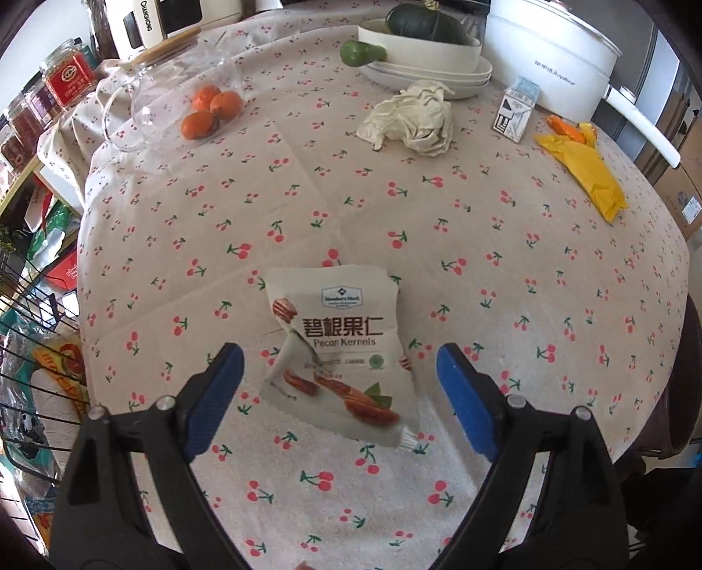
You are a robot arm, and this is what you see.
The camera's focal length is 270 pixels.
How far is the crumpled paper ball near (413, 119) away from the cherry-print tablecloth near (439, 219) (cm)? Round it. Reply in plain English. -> Around 9cm.
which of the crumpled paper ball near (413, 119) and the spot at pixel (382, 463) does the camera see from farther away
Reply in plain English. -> That would be the crumpled paper ball near (413, 119).
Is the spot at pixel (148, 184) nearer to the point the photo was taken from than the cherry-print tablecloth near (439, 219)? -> No
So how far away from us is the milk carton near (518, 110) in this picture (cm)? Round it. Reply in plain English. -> 18cm, roughly.
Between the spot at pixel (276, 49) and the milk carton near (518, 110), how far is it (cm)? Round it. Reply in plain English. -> They're about 33cm apart.
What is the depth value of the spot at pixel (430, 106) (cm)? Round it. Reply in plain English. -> Approximately 17cm.
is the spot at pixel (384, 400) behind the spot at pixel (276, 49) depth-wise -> No
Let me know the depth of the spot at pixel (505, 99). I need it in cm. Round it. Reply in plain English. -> Looks like 18cm.
